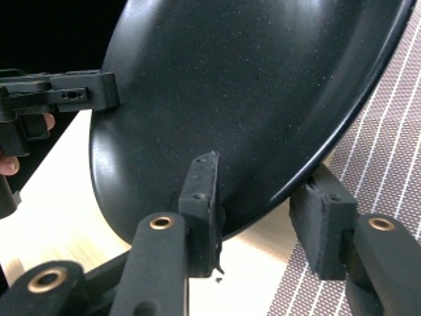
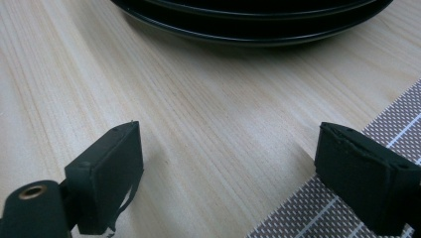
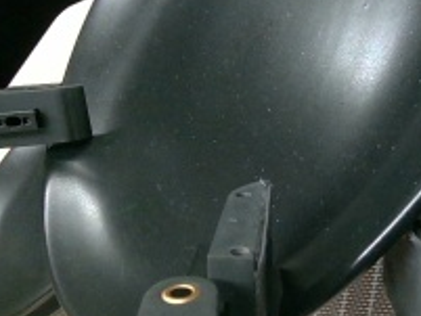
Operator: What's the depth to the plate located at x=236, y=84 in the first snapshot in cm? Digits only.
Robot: 15.7
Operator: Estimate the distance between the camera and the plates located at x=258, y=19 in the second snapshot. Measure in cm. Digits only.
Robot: 9.3
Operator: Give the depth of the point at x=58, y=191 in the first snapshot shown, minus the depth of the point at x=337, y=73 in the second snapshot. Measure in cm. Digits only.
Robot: 30.9
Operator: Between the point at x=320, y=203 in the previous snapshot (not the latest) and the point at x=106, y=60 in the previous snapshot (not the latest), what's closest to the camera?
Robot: point at x=320, y=203 in the previous snapshot (not the latest)
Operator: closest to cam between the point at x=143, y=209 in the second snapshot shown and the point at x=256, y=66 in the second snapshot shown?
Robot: point at x=143, y=209 in the second snapshot shown
